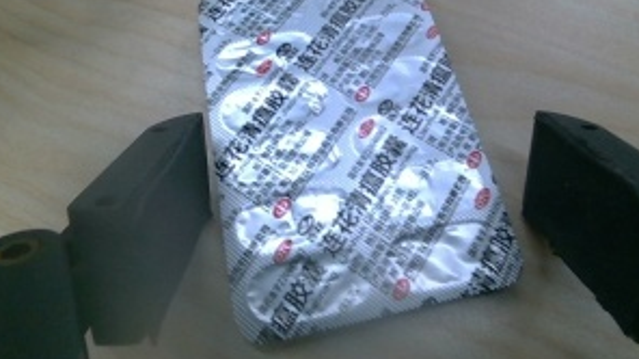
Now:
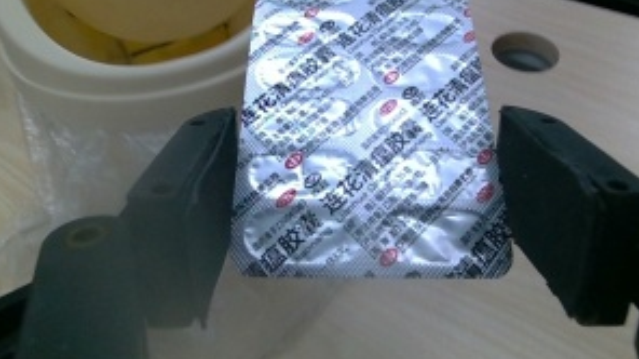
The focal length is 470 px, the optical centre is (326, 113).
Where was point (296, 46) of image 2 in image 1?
moved
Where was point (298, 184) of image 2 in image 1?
moved
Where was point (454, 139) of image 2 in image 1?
moved
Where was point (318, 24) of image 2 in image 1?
moved
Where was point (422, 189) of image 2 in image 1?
moved
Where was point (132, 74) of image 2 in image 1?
out of view
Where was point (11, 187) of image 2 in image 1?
out of view
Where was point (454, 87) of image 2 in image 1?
moved
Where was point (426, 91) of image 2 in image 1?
moved
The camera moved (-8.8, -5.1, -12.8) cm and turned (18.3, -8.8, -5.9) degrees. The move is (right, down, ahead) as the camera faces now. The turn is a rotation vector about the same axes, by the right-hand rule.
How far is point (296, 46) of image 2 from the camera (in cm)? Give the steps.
Same point in image 1: it moved, so can't triangulate
Depth by eye ≈ 11.7 cm
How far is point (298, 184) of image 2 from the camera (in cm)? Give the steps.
Same point in image 1: it moved, so can't triangulate
Depth by eye ≈ 9.5 cm
